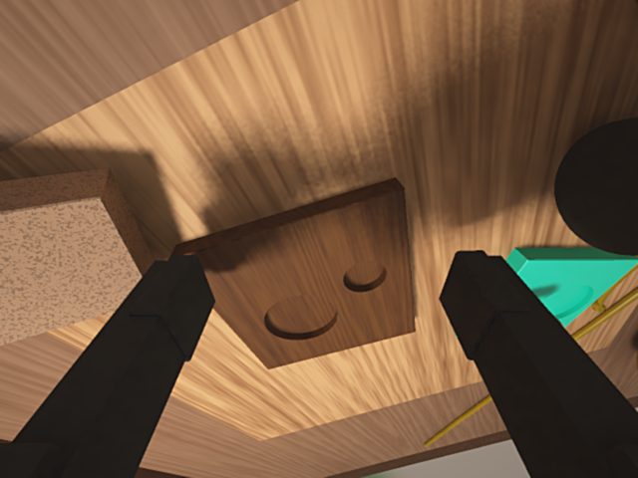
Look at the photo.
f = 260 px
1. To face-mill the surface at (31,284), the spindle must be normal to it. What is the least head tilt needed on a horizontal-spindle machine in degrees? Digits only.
70
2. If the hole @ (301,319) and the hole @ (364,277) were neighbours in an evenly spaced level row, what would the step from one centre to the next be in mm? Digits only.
45
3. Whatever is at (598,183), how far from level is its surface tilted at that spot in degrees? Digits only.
90
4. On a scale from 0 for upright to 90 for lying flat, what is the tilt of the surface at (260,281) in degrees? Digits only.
90
